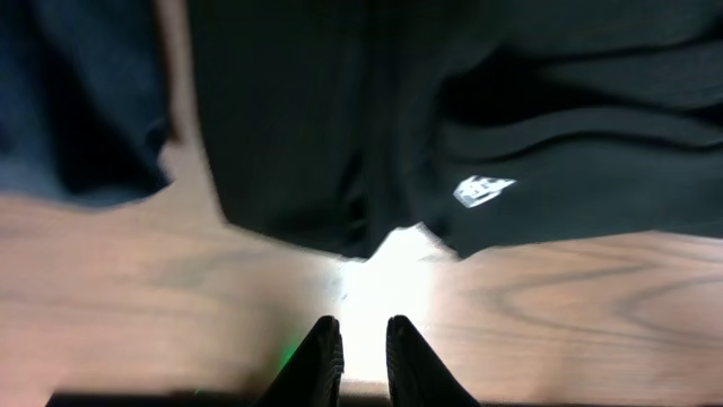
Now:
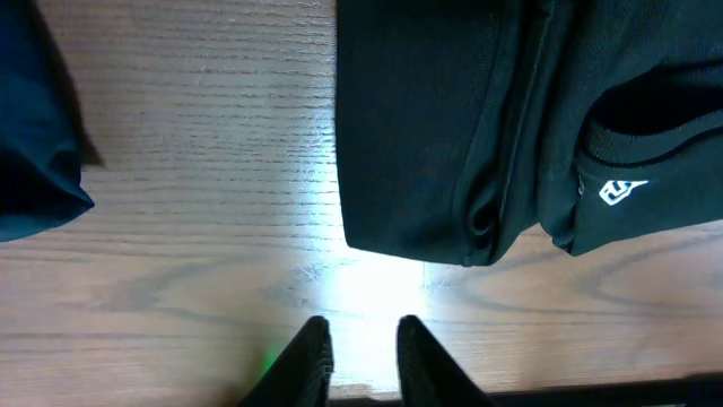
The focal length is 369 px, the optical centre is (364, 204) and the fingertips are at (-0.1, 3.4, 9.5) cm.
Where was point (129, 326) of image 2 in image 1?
[168, 303]
